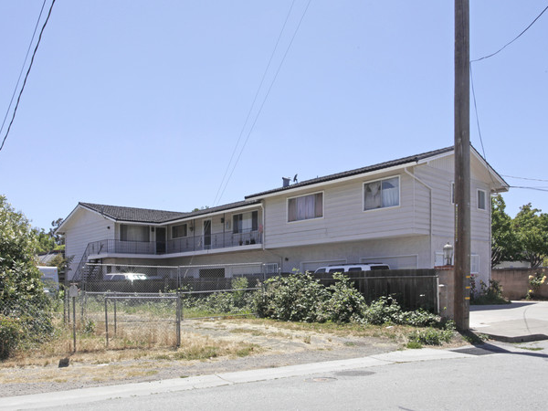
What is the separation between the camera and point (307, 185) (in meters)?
24.2

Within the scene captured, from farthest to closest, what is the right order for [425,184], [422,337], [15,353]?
[425,184]
[422,337]
[15,353]

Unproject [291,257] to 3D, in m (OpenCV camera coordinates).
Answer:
(0.92, 2.66, 26.82)

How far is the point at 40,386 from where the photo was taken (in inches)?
318

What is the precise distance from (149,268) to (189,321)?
18653 millimetres

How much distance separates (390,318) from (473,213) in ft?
34.4

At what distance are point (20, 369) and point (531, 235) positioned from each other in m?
37.3

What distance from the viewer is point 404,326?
14.3 m

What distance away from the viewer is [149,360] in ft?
33.6

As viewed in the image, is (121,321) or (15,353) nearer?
(15,353)

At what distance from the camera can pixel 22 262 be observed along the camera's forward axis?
1226 centimetres

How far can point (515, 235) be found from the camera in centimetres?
3940

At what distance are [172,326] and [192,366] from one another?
389 cm

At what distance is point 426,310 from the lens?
14.6 m

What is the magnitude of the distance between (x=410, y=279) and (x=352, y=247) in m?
8.12

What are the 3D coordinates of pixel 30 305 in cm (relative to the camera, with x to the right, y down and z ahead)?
(-530, 218, 1138)

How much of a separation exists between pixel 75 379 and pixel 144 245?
29.2 meters

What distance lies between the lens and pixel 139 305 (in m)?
19.2

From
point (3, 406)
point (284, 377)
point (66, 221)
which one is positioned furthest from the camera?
point (66, 221)

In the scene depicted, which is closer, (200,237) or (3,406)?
(3,406)

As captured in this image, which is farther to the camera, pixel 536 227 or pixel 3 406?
pixel 536 227

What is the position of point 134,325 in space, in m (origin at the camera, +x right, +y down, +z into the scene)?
(-3.51, 3.03, 13.17)

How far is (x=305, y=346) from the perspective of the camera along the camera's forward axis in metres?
11.9
